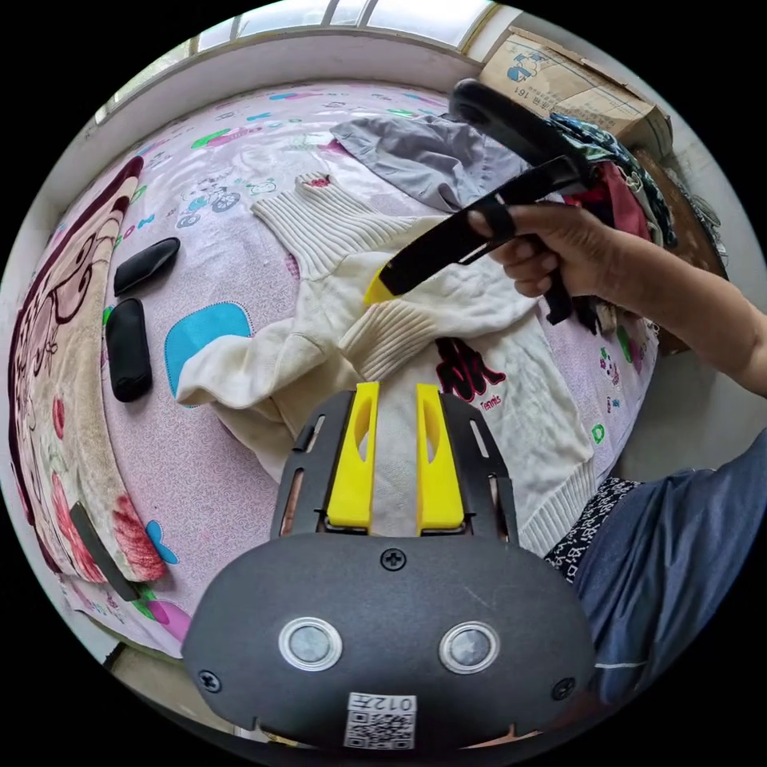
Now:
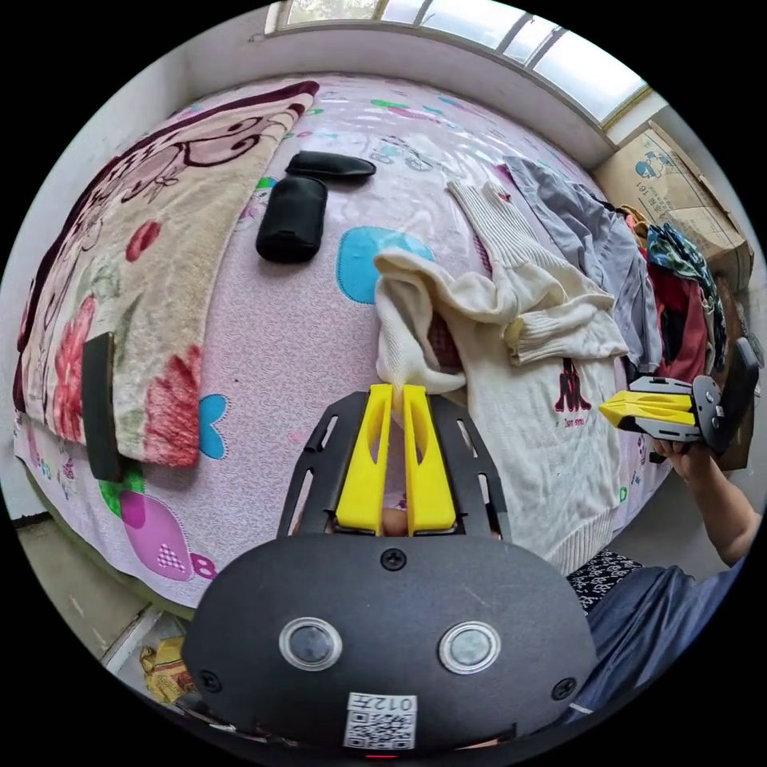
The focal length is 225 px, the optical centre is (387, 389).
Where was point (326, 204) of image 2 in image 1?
[144, 319]
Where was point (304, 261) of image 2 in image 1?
[148, 388]
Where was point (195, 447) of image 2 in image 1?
[158, 562]
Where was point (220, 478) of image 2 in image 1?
[185, 575]
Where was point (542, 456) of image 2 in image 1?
hidden
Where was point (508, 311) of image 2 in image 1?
[298, 363]
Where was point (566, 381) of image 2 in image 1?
[449, 371]
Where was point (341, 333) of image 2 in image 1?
[193, 443]
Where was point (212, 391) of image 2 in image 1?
[148, 519]
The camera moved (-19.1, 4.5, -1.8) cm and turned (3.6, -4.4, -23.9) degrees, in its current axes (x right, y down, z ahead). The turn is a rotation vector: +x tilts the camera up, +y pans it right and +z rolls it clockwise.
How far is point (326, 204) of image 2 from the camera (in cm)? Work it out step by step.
Match in image 1: (144, 319)
Lens distortion: too large to triangulate
Estimated depth ~ 26.5 cm
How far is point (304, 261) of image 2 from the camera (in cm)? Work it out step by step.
Match in image 1: (148, 388)
Lens distortion: too large to triangulate
Estimated depth ~ 25.7 cm
